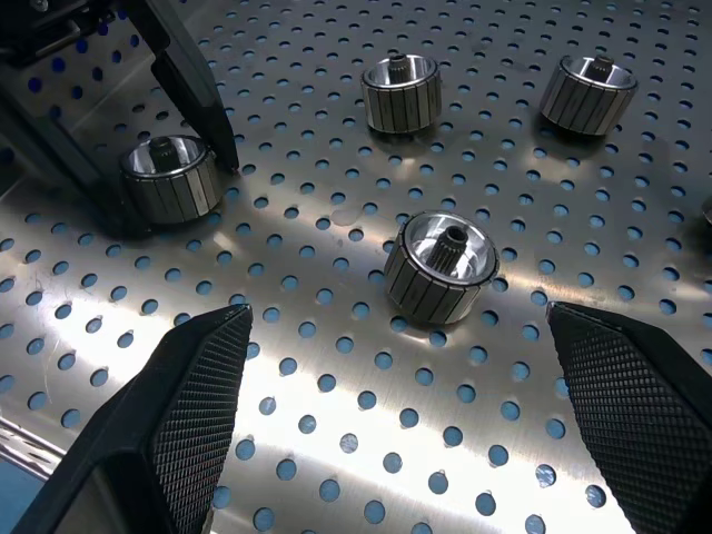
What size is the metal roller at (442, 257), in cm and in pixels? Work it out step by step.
Actual span ≈ 4.3 cm
Edge pixels: (404, 312), (469, 221)
Span in pixels = sqrt((469 - 404)^2 + (312 - 221)^2) = 112 px
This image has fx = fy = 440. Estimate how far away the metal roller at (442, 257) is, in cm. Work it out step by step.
Depth = focal length * actual span / span in pixels = 440 * 4.3 / 112 = 16.9 cm
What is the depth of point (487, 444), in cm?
15.0
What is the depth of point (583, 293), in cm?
18.3
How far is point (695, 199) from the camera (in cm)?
21.0
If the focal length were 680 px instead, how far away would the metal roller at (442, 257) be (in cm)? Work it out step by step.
Depth = focal length * actual span / span in pixels = 680 * 4.3 / 112 = 26.1 cm
